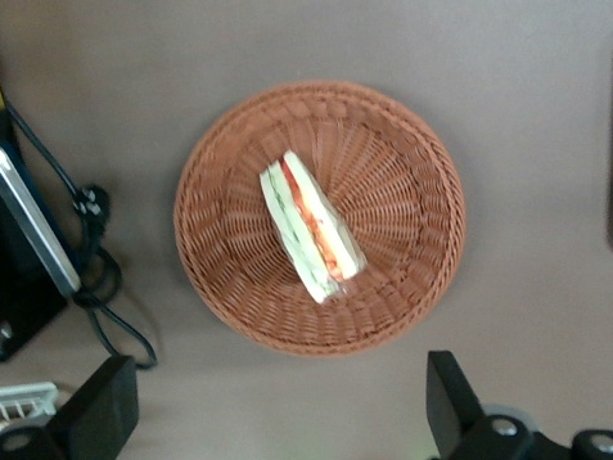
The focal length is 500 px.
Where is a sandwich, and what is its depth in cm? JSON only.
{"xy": [310, 224], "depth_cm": 46.7}
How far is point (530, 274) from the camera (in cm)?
58.1
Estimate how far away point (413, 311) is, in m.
0.527
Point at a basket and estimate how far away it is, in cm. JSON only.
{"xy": [408, 156], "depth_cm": 51.6}
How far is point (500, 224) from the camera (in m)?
0.563
